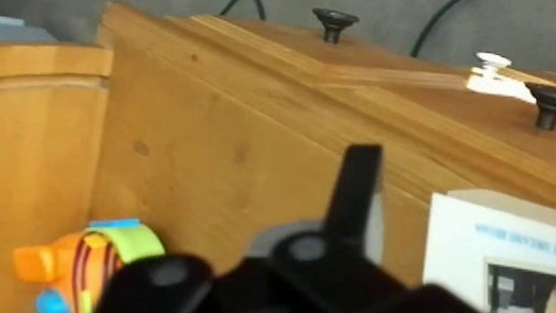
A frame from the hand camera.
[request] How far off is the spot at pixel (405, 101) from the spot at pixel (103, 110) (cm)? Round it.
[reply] 23 centimetres
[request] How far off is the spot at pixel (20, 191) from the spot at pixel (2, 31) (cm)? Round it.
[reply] 277 centimetres
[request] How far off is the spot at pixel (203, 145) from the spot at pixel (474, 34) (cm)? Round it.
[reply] 93 centimetres
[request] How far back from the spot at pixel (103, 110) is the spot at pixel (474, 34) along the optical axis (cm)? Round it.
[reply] 73 centimetres
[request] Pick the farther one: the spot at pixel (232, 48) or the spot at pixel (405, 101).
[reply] the spot at pixel (232, 48)
